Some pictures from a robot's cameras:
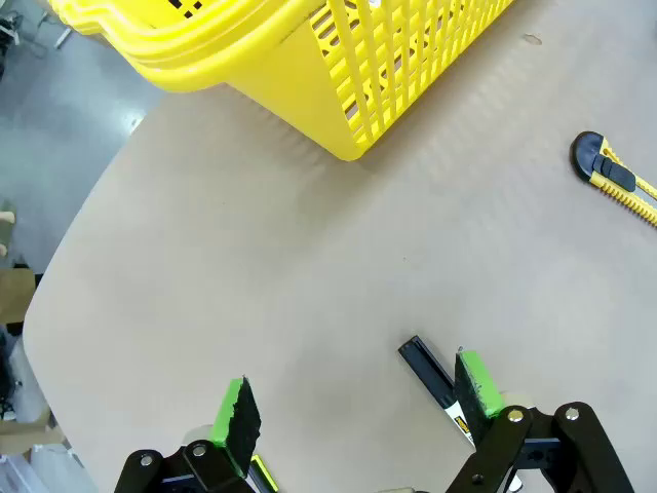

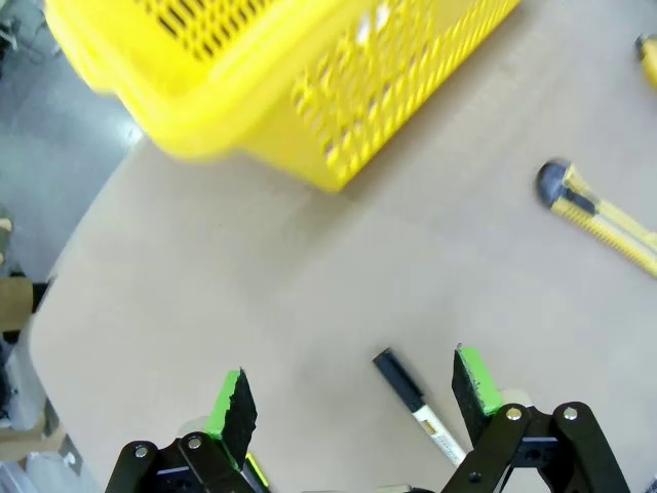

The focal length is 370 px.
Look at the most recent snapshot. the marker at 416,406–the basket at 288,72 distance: 23.1cm
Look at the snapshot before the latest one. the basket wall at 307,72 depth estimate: 12.5cm
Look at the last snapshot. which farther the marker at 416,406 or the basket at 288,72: the marker
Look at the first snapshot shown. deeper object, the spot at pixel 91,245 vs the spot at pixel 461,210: the spot at pixel 91,245
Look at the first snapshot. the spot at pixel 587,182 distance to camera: 21.1cm
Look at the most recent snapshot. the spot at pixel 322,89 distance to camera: 14.8cm
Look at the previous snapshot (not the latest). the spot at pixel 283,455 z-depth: 24.7cm
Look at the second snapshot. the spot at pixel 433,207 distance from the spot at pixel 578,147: 13.6cm
